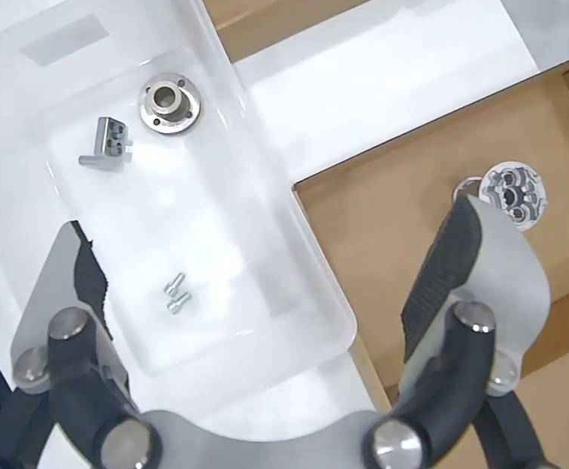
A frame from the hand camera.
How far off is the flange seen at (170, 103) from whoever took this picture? The flange seen at (170, 103) sits about 31.9cm away.
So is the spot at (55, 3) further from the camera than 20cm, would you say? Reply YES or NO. YES
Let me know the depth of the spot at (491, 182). About 29.2cm.
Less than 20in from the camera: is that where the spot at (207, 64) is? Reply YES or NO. YES
